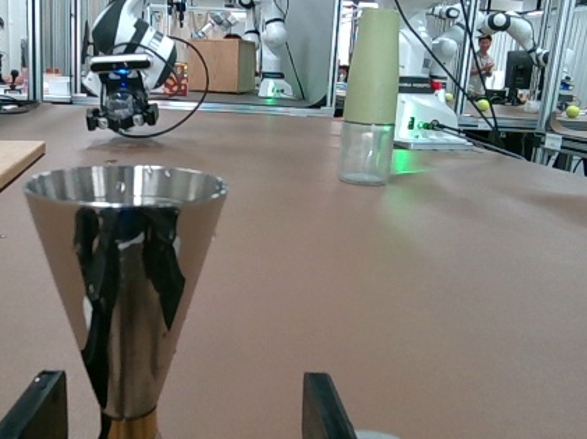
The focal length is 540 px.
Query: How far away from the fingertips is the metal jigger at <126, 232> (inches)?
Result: Roughly 3.0 inches.
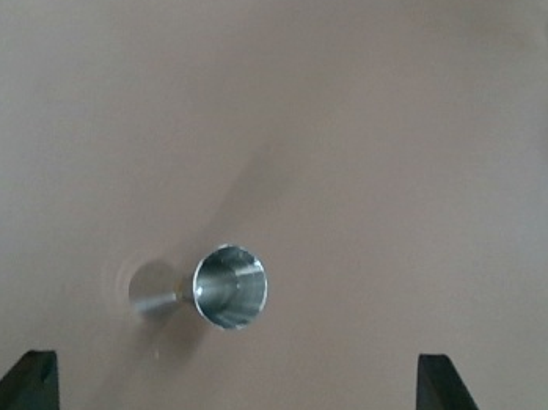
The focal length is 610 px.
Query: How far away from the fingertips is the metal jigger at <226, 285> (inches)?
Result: Roughly 8.6 inches.
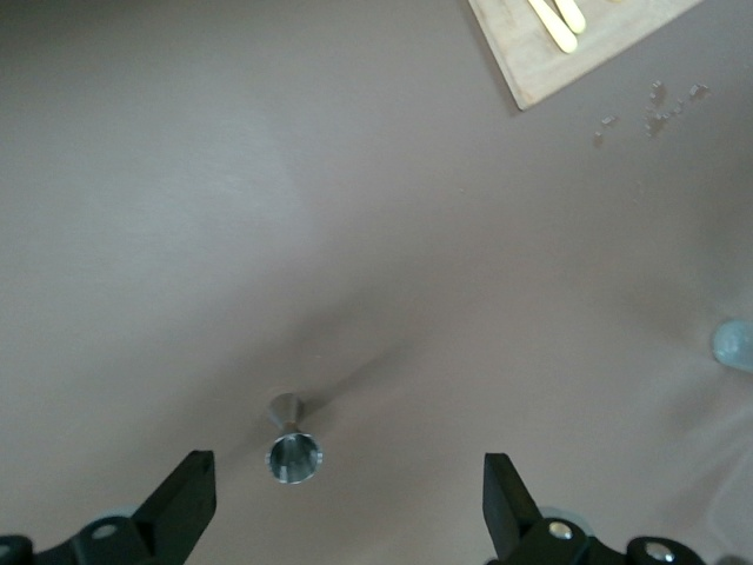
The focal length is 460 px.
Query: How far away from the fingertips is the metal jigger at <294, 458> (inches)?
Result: Roughly 11.5 inches.
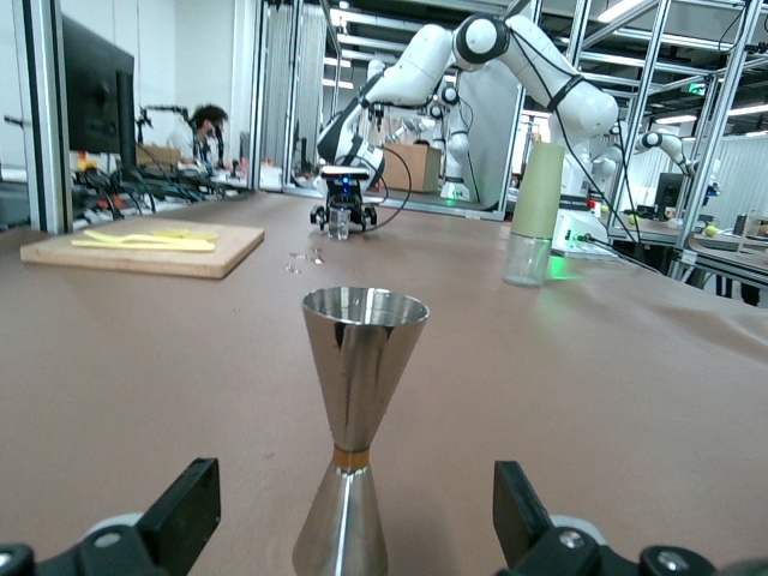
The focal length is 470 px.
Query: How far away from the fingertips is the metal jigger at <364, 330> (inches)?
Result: Roughly 2.0 inches.
